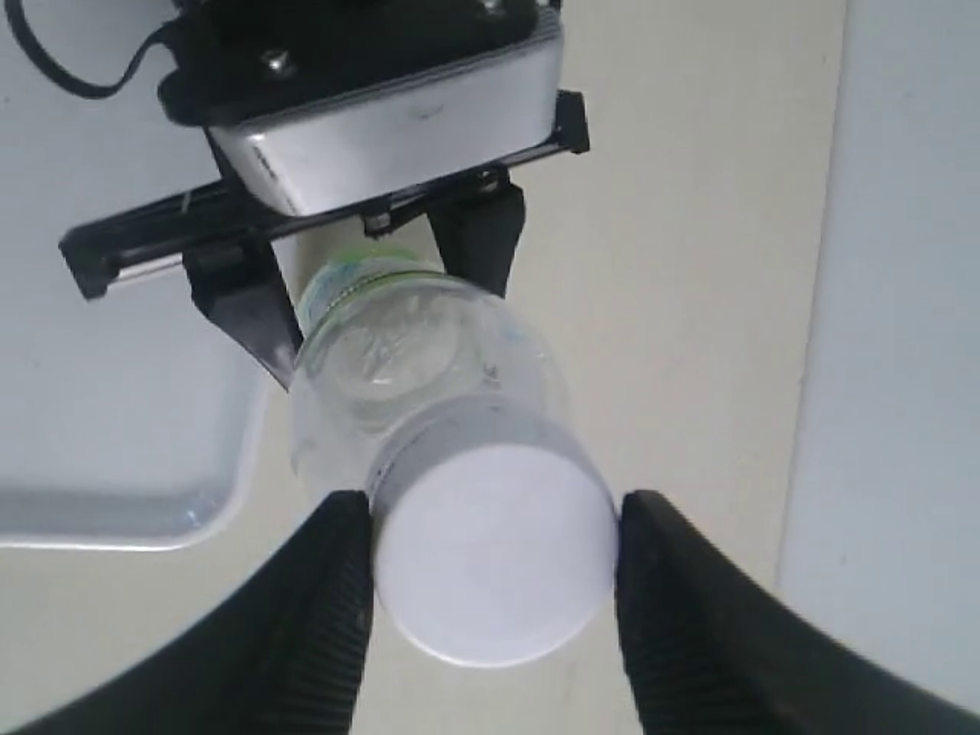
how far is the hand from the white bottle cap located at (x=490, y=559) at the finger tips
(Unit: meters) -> roughly 0.025 m
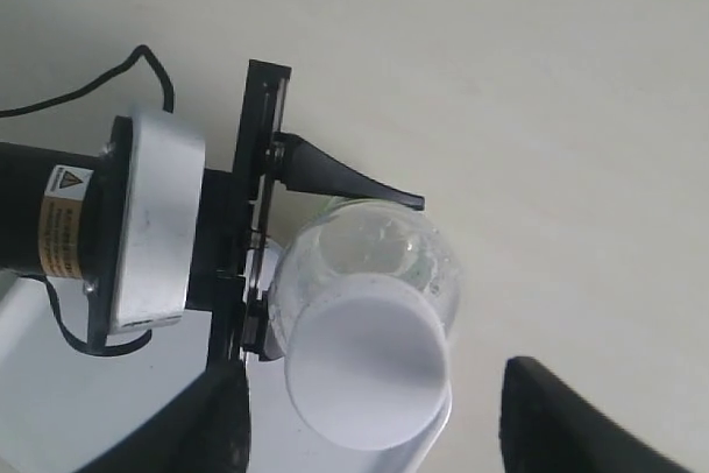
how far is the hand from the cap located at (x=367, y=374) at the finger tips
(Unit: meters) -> roughly 0.013 m
